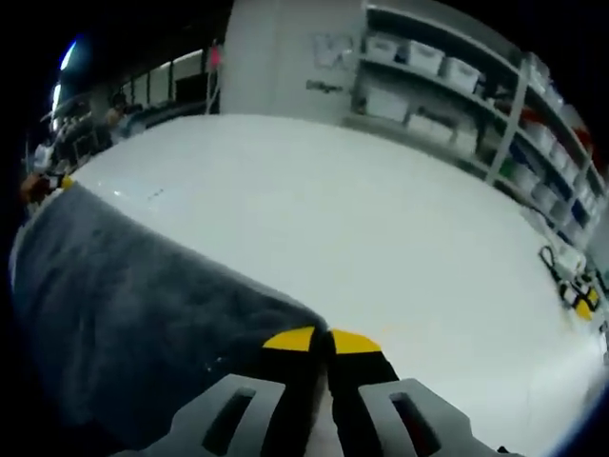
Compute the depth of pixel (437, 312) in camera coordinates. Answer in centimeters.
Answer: Approximately 14.5 cm.
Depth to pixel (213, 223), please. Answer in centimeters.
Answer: Close to 18.7 cm.
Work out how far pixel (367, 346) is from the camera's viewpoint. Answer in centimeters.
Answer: About 8.4 cm from the camera.
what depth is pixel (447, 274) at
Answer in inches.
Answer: 7.1 in or so.
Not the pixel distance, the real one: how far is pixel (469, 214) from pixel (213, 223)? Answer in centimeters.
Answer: Around 41.1 cm.
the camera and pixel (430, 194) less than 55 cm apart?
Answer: yes
